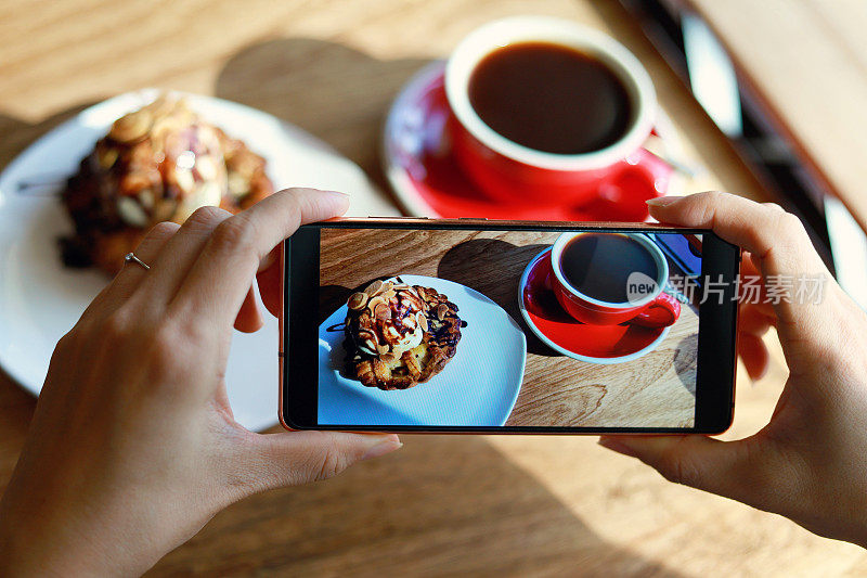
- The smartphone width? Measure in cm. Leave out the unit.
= 6.9
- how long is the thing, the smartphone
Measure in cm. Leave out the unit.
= 15.0
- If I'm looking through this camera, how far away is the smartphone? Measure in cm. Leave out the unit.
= 35.7
